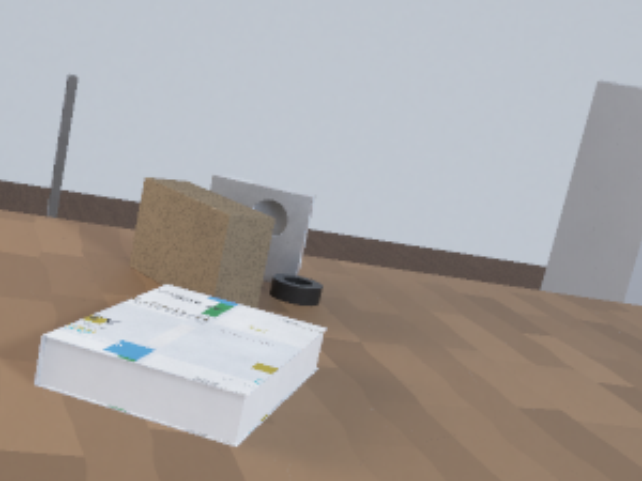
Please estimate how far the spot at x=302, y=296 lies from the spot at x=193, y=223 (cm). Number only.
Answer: 14.9
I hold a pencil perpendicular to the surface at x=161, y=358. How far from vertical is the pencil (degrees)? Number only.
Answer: 1
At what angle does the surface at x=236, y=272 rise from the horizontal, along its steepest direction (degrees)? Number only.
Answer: 90
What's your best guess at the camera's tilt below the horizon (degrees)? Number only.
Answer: 10
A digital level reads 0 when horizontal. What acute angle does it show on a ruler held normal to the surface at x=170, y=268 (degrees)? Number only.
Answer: 0
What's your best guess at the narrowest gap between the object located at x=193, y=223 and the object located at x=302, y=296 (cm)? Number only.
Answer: 6.4
